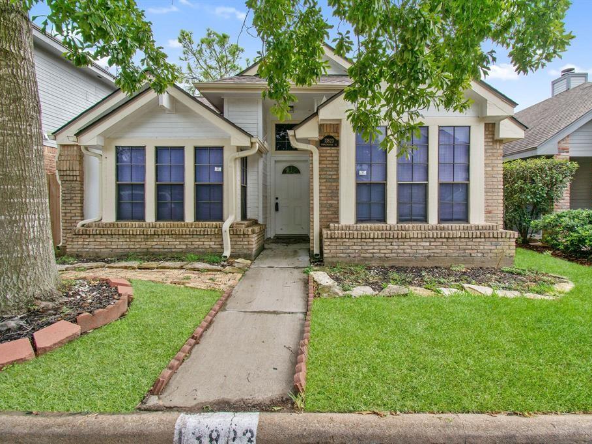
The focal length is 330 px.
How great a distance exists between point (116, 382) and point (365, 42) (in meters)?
4.48

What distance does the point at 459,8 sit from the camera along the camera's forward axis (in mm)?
3535

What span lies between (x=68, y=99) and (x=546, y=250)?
15.6 meters

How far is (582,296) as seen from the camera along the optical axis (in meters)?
4.60

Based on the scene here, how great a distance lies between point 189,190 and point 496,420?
6.83 m

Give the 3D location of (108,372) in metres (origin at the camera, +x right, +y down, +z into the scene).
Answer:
(-1.57, 1.26, 2.79)

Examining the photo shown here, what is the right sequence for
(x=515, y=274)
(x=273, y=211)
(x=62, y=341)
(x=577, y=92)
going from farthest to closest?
1. (x=577, y=92)
2. (x=273, y=211)
3. (x=515, y=274)
4. (x=62, y=341)

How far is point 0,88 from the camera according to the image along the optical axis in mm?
3655

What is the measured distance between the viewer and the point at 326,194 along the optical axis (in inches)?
268

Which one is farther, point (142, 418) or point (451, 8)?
point (451, 8)

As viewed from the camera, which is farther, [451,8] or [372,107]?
[372,107]

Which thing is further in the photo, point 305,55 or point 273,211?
point 273,211

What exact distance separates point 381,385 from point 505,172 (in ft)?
30.0

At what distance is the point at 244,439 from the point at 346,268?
430 cm

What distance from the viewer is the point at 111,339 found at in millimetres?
3345

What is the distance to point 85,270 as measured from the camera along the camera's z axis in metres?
6.27

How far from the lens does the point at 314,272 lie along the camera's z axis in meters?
5.84

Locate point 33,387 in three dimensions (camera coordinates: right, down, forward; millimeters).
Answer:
(-2023, 1276, 2595)

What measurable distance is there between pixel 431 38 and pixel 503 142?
156 inches

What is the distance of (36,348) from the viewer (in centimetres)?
308

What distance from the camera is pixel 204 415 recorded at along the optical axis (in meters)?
2.28

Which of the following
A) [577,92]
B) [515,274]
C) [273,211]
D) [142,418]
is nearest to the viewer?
[142,418]

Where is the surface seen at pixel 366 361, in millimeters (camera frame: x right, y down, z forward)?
(635, 1243, 2874)
